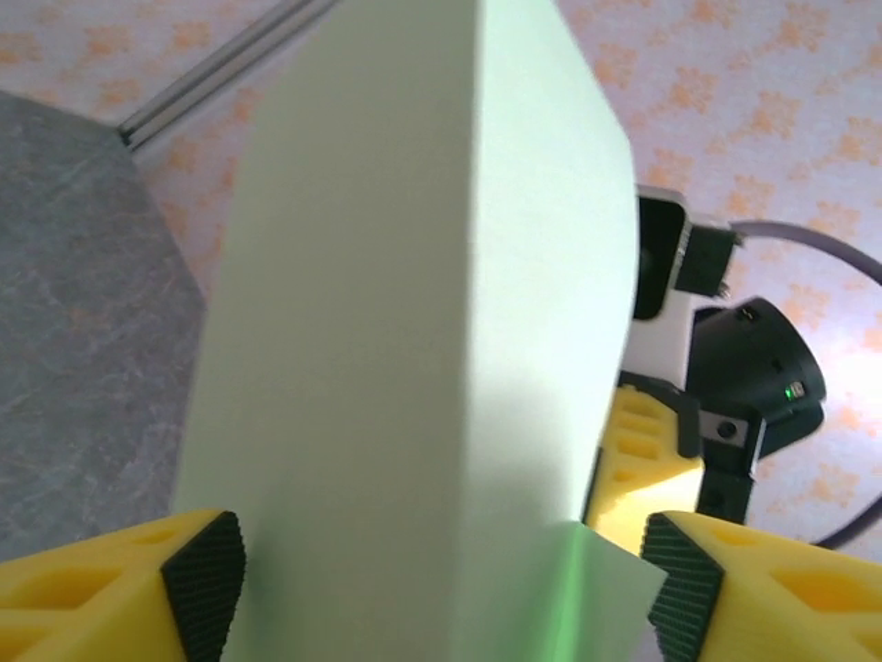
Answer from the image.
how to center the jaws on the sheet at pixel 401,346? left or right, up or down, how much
That's 7 mm to the left and 31 mm up.
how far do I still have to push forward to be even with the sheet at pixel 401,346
9 mm ahead.
